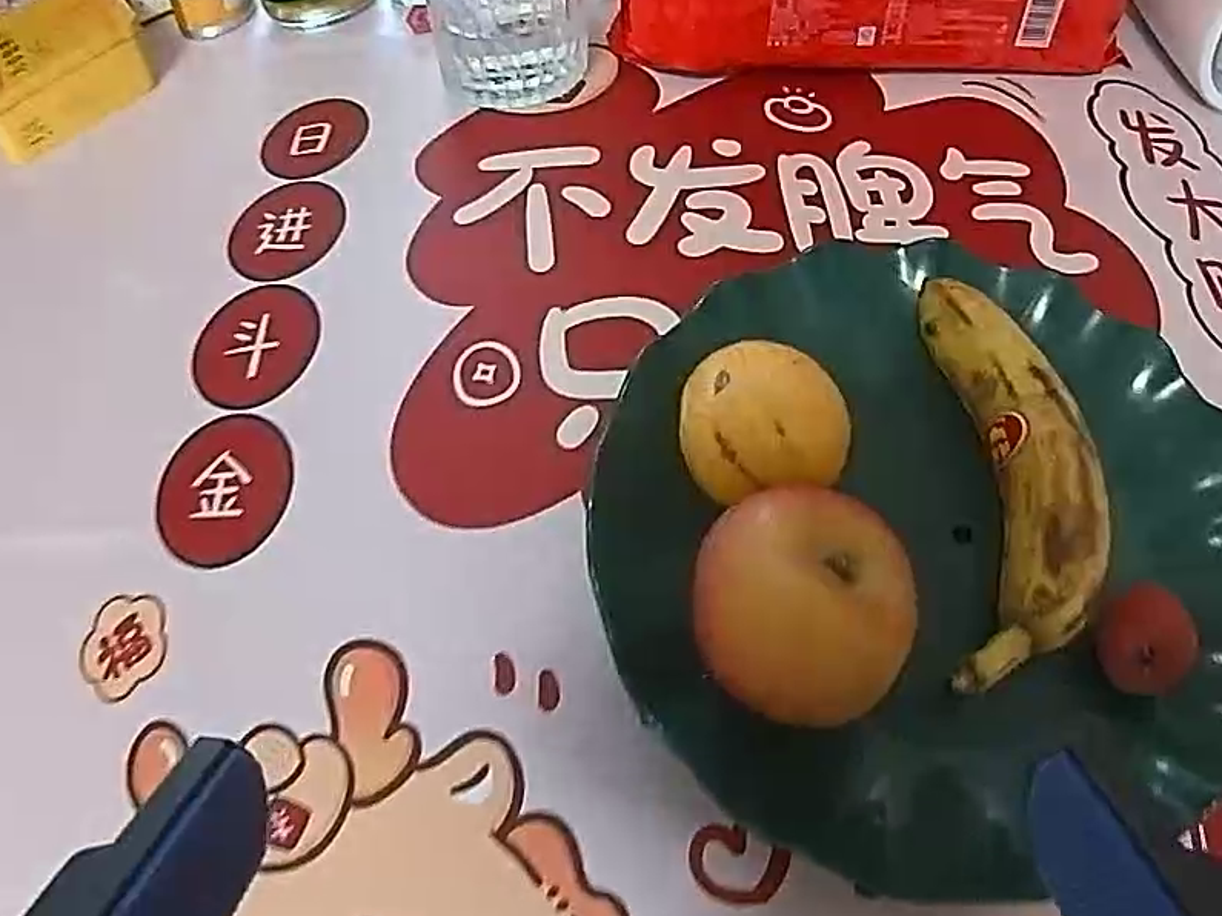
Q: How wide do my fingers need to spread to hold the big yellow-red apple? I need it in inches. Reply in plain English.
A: roughly 2.4 inches
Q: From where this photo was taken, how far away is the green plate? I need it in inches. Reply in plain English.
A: Depth: 9.9 inches.
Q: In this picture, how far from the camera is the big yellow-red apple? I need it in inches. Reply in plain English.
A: Maybe 9.2 inches.
